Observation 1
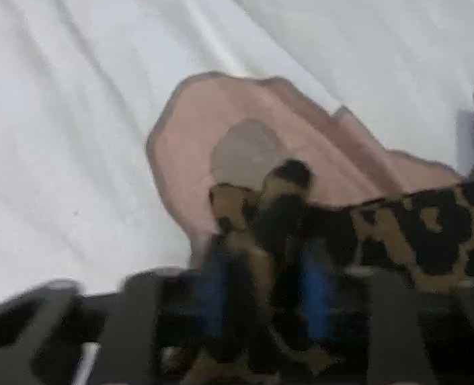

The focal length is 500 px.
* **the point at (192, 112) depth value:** 17 cm
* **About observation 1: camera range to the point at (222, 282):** 10 cm
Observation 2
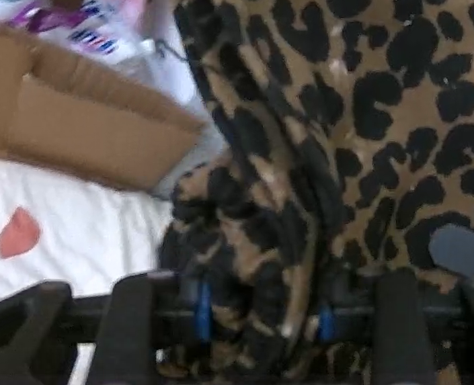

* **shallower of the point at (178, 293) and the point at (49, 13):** The point at (178, 293)
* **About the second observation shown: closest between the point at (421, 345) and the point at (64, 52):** The point at (421, 345)
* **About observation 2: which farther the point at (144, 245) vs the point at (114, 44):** The point at (144, 245)
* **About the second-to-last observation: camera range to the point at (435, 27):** 21 cm
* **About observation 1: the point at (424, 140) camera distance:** 18 cm
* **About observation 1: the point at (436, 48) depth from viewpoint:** 20 cm
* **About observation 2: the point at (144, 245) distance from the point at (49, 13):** 33 cm
